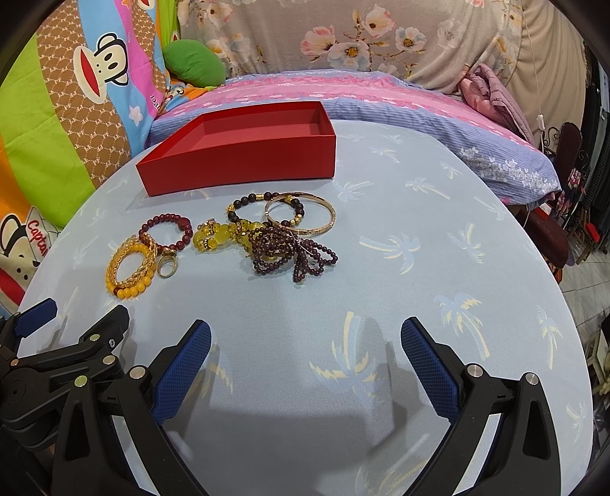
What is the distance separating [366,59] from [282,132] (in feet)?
3.32

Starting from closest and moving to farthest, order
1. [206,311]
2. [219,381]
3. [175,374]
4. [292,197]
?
1. [175,374]
2. [219,381]
3. [206,311]
4. [292,197]

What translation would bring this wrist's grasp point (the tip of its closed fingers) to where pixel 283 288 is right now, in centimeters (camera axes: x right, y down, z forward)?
(-1.7, -1.5, 2.9)

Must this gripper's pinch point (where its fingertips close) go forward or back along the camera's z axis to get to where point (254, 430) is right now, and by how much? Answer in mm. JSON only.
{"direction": "back", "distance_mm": 32}

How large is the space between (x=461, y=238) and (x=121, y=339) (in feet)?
0.92

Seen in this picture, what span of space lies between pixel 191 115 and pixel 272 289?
0.54 meters

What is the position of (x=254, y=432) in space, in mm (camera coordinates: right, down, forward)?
(-27, 91, 96)

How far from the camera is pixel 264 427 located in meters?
0.10

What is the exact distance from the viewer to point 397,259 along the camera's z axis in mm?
171

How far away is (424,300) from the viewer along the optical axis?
0.477ft

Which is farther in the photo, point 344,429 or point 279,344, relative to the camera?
point 279,344

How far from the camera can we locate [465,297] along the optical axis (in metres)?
0.14

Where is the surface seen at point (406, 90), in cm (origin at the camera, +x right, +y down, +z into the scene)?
(43.9, -72.2, 77.4)

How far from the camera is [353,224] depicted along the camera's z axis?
0.20m

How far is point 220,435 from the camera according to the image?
0.09m

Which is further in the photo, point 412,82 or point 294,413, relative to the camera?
point 412,82

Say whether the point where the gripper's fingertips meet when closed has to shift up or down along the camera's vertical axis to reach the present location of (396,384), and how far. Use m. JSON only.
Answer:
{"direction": "down", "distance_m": 0.034}

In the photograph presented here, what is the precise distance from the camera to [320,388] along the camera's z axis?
0.370 feet

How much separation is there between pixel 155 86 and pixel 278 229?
74.2 cm

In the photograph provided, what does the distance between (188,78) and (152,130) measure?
452 millimetres

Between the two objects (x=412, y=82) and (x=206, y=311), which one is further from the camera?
(x=412, y=82)

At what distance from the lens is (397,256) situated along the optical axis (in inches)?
6.83

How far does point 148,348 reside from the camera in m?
0.13

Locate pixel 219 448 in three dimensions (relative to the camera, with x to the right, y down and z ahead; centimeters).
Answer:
(-4.6, 10.2, 8.8)

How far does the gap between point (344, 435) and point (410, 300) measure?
96mm

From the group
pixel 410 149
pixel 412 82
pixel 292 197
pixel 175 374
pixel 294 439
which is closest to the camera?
pixel 175 374

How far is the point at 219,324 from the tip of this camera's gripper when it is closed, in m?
0.06
